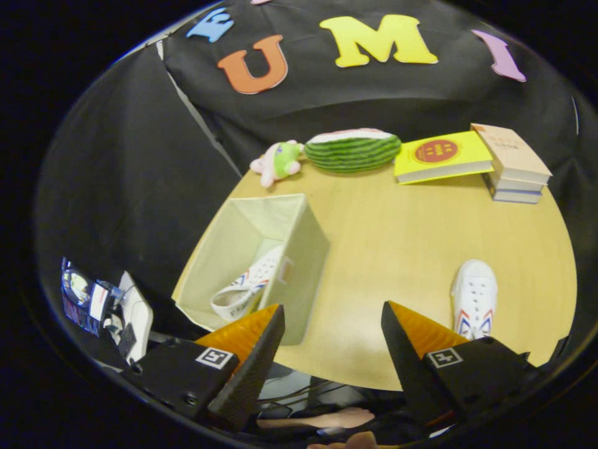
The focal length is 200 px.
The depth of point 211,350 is seven centimetres.
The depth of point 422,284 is thirty centimetres.
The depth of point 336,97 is fifty-seven centimetres.
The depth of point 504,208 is twenty-nine centimetres.
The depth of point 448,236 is thirty-three centimetres.
